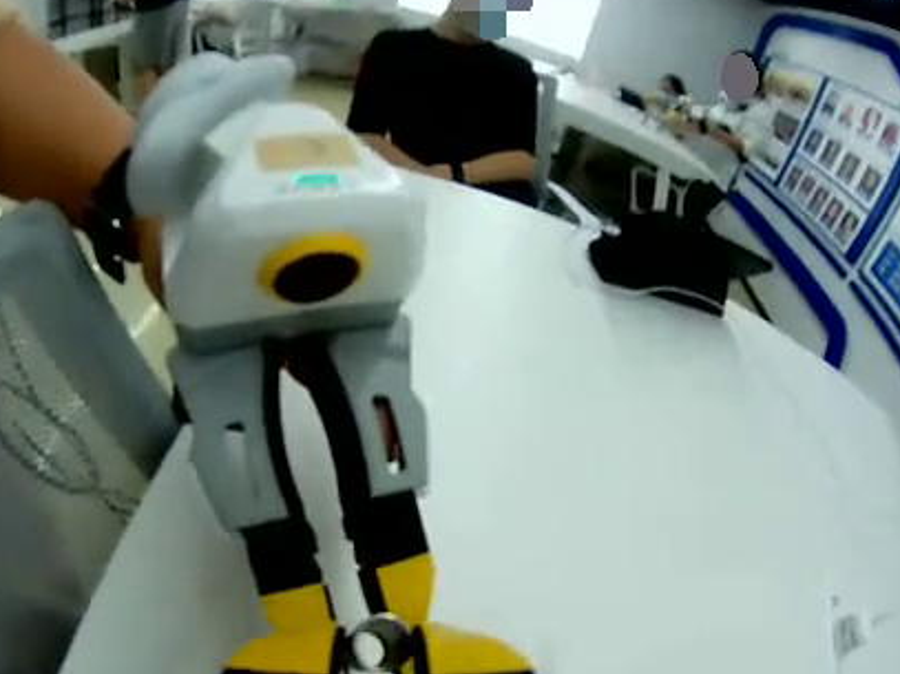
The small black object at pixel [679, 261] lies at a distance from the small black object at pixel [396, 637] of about 0.532 m.
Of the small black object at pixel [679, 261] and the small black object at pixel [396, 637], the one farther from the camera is the small black object at pixel [679, 261].
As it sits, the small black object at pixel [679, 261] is 0.098 m tall.
